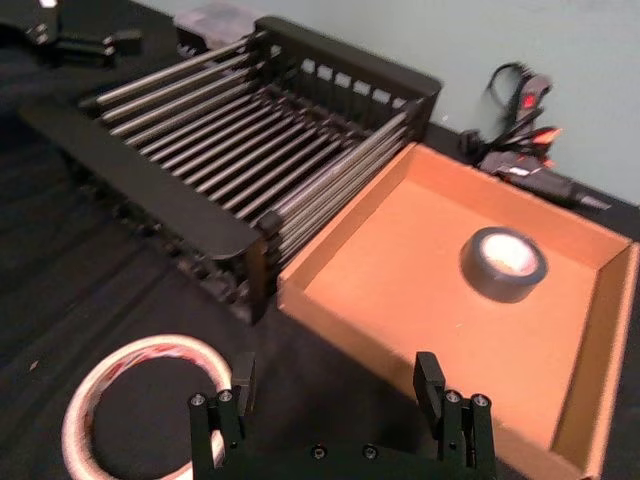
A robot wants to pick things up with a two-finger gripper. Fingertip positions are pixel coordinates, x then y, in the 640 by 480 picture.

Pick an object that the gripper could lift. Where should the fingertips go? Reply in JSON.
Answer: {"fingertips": [[86, 232], [174, 170]]}

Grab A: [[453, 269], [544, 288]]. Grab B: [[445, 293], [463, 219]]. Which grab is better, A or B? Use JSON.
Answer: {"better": "A", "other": "slips"}

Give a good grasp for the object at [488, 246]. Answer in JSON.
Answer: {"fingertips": [[451, 244], [546, 298]]}

